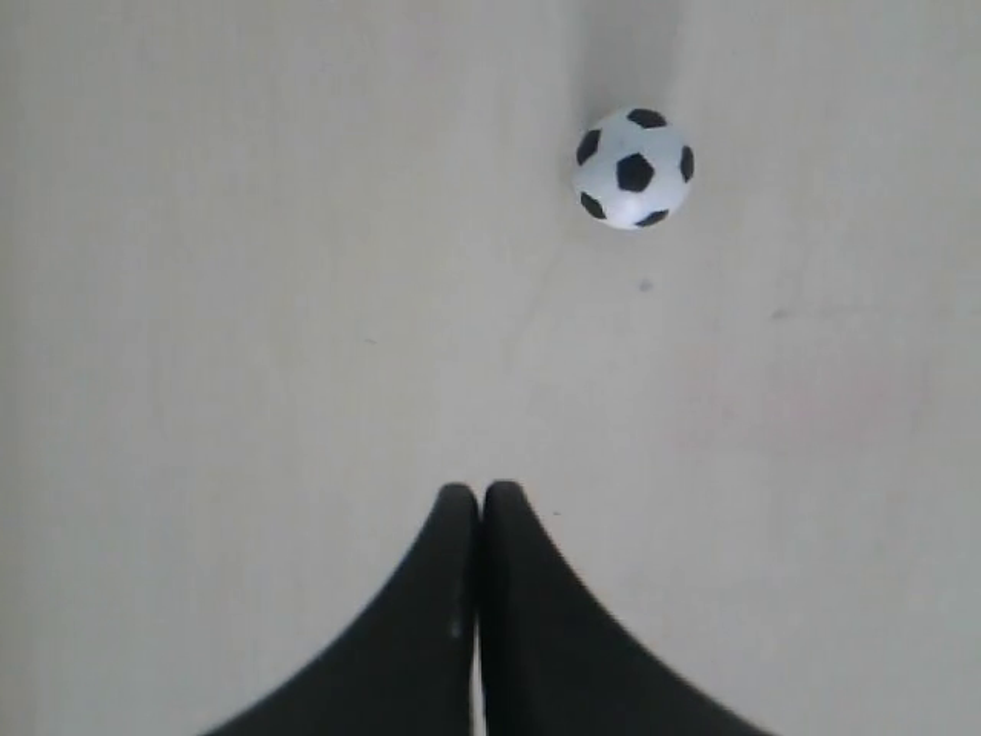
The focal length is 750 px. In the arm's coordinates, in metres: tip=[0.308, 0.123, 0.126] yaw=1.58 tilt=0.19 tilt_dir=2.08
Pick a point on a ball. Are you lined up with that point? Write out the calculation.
Ball: pixel (633, 167)
Where the gripper would land: (414, 330)
Offset right in the image ≈ 0.056 m
Offset up in the image ≈ 0.053 m
Image right, in the arm's axes = (cos(yaw), sin(yaw)) = (cos(1.58), sin(1.58)) = (-0.009, 1.000)
Image up, in the arm's axes = (-sin(yaw), cos(yaw)) = (-1.000, -0.009)
Move = offset right × image right + offset up × image up = 0.056 × (-0.009, 1.000) + 0.053 × (-1.000, -0.009) = (-0.054, 0.056) m
Goal = tip + move = (0.308, 0.123) + (-0.054, 0.056) = (0.254, 0.179) m
Length of the move = √((-0.054)² + 0.056²) = 0.078 m
Lined up (within 0.02 m)? 0.078 ≥ 0.02, so no
